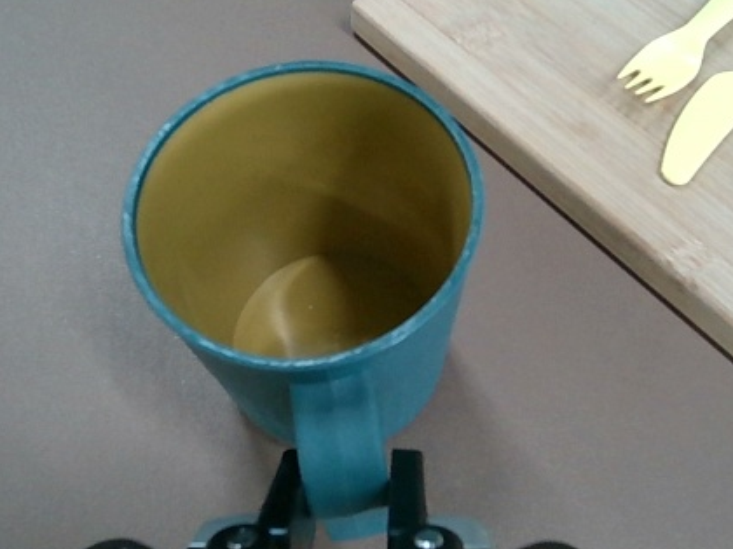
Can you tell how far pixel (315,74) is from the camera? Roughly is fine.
17 centimeters
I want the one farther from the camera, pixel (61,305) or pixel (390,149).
pixel (61,305)
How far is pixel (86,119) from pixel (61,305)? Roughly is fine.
9 centimeters
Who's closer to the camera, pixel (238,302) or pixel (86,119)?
pixel (238,302)
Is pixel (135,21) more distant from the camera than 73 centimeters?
no
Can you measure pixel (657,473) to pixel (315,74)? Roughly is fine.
17 centimeters
